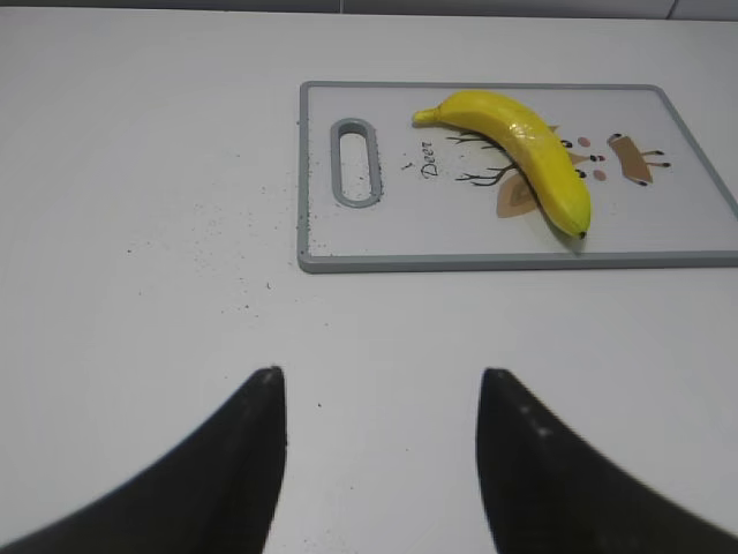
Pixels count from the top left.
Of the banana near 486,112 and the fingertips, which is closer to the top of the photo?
The banana near 486,112 is nearer the top of the photo than the fingertips.
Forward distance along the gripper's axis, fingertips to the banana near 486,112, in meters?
0.400 meters along the approach axis.
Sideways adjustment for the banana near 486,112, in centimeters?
9.4 centimeters right, more or less.
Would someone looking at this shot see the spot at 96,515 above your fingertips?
No.
